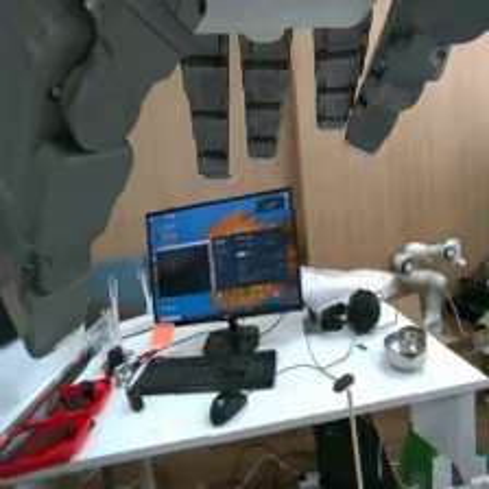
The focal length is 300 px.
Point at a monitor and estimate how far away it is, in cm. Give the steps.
Location: (230, 260)
Edge pixels: (151, 281), (298, 266)
Size in the image = sqrt((298 - 151)^2 + (281 - 266)^2) = 148 px
True size ≈ 54.1 cm
Distance = focal length * true size / size in the image = 300 * 54.1 / 148 = 109.7 cm
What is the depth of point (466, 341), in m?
1.81
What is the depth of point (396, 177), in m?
2.59
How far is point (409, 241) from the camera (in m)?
2.65
